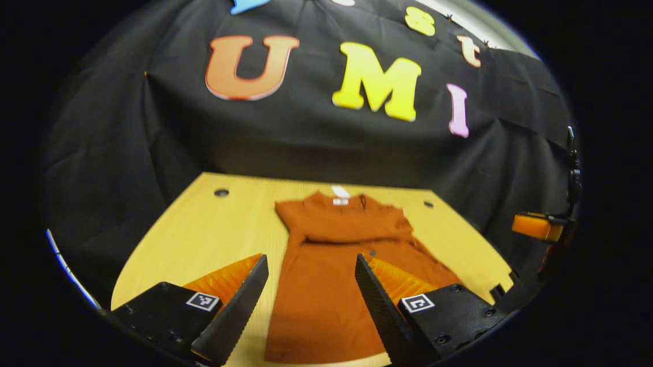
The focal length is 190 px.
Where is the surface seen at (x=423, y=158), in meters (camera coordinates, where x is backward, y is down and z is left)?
(-0.777, -0.131, -0.458)

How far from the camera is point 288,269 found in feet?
0.981

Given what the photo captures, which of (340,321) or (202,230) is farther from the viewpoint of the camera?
(202,230)

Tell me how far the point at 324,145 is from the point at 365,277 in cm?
60.5

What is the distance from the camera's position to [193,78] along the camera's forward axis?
0.432 meters

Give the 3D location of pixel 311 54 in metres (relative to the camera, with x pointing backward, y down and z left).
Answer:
(-0.502, -0.521, 0.046)

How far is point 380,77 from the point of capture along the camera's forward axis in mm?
577

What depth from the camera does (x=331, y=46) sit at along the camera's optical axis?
1.632 feet

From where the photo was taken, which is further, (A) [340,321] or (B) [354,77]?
(B) [354,77]

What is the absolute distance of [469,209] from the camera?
0.961 meters

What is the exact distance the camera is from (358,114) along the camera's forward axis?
63.2 cm

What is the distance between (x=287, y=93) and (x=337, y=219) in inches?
19.44

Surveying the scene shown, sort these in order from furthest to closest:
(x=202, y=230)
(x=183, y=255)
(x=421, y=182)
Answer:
(x=421, y=182) → (x=202, y=230) → (x=183, y=255)

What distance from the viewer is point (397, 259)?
0.374 m

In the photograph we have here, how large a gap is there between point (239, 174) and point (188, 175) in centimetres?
24.5

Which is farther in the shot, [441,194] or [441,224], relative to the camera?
[441,194]

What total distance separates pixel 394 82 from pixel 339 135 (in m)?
0.345

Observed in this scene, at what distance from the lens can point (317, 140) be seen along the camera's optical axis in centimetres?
65.4

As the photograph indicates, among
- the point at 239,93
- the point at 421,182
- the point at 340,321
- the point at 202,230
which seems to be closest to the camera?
the point at 340,321

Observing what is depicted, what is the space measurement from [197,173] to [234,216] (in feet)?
1.340

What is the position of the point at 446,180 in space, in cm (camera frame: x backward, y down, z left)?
(-87.8, -1.8, -67.5)

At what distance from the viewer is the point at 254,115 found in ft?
1.858

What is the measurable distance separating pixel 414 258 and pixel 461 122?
815 mm
